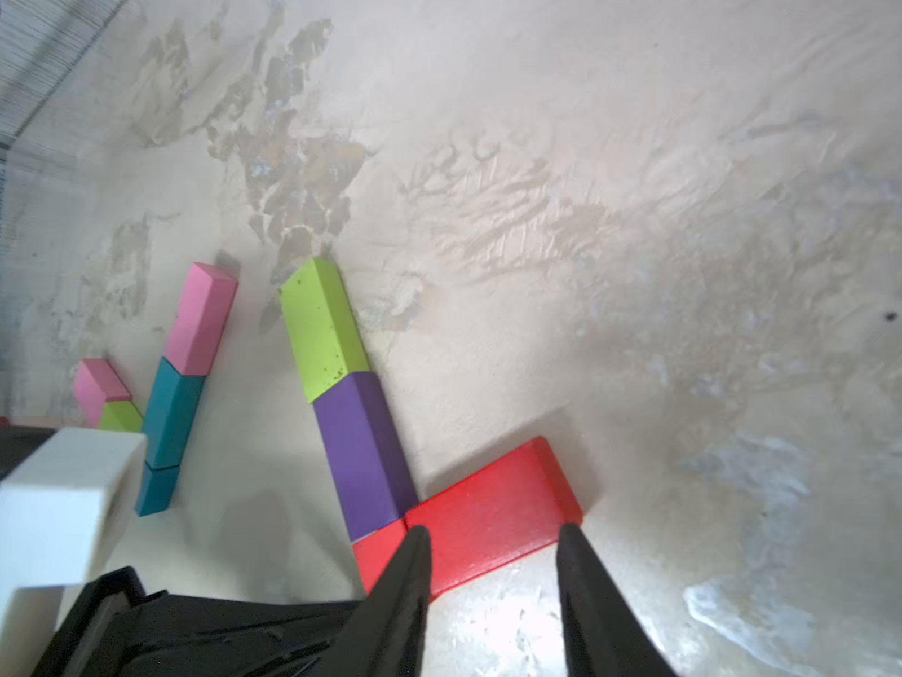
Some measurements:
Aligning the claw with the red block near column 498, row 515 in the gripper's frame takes 1 mm to the right and 22 mm down.
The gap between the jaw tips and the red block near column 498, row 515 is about 36 mm.
